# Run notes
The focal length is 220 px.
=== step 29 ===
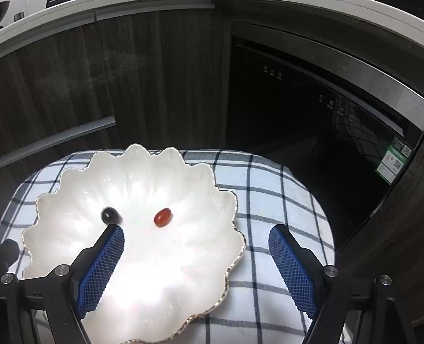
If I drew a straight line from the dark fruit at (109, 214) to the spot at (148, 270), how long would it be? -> About 0.099 metres.
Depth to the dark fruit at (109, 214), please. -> About 0.283 metres.
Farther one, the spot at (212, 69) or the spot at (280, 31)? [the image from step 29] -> The spot at (212, 69).
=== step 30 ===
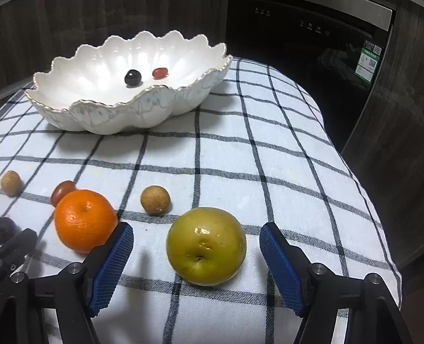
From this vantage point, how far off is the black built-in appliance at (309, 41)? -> About 0.430 metres.
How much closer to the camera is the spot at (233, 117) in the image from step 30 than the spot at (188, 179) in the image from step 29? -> 0.047 metres.
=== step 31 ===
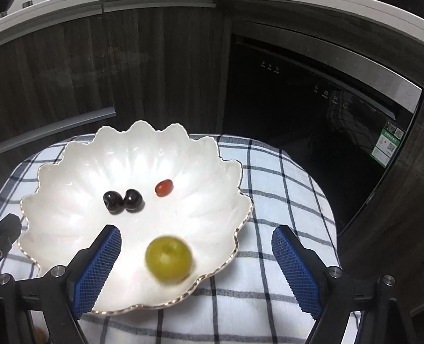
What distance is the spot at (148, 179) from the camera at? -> About 0.328 metres.
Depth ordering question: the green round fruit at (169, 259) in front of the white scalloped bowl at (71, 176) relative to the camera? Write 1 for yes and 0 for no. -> 1
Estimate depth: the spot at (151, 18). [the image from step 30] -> About 0.589 metres.
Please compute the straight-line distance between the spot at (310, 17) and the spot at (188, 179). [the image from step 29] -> About 0.414 metres.
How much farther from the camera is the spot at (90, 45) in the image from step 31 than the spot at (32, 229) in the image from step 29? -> 0.253 metres.
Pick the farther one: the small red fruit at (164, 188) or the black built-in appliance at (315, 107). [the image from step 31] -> The black built-in appliance.
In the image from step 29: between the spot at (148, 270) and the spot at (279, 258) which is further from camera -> The spot at (148, 270).
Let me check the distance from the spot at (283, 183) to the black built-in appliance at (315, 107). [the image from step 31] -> About 0.242 metres.
